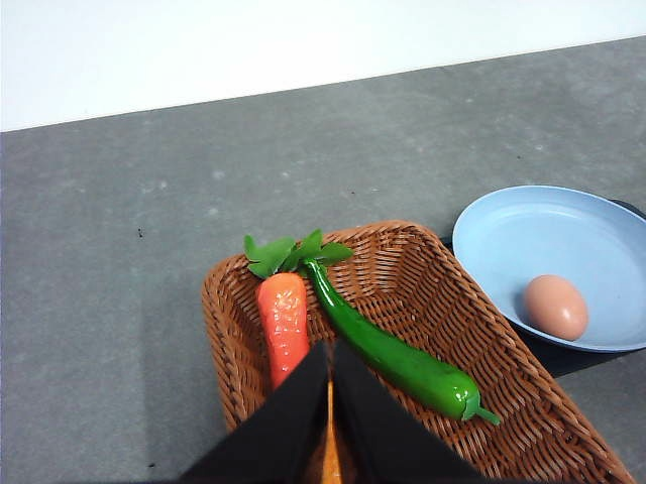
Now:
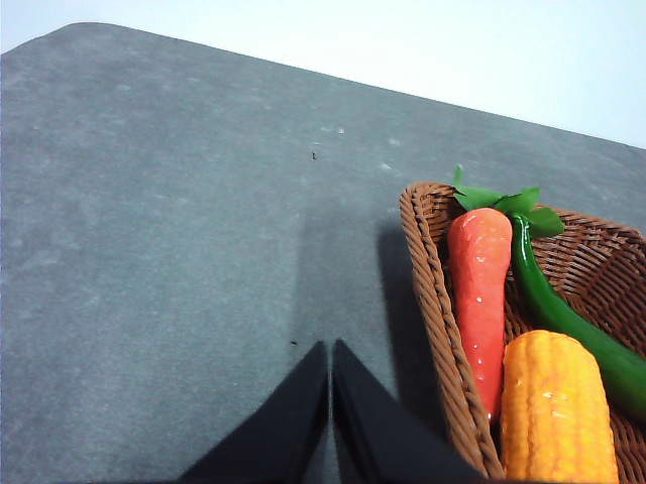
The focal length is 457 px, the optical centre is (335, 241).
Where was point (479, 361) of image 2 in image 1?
hidden
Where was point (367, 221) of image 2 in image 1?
hidden
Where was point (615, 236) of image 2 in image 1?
[400, 234]
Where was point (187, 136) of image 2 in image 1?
[6, 272]
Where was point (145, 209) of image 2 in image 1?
out of view
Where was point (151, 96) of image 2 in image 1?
out of view
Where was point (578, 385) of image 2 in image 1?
hidden
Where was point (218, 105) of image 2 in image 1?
[30, 213]
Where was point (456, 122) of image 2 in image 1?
[278, 116]
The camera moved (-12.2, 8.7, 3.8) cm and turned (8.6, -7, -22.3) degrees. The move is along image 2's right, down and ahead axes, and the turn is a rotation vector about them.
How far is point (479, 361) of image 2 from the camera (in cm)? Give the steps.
In image 1: hidden, so can't triangulate
Depth: about 24.3 cm
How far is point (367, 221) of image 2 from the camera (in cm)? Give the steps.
In image 1: hidden, so can't triangulate
Depth: about 39.7 cm
